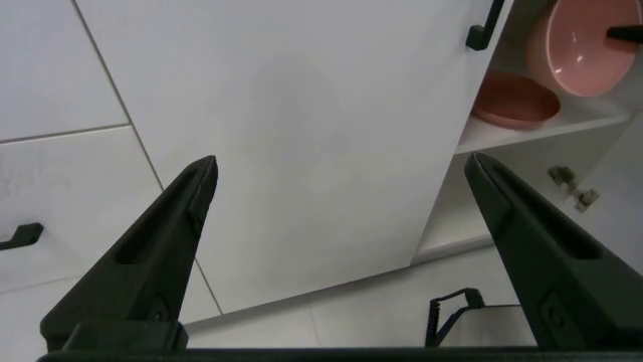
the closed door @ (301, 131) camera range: 36.5 cm.
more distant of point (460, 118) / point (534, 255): Point (460, 118).
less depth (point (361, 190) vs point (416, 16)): Point (416, 16).
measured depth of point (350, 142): 39.9 cm.
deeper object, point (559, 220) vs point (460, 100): Point (460, 100).
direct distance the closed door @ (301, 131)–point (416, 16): 15.9 cm.
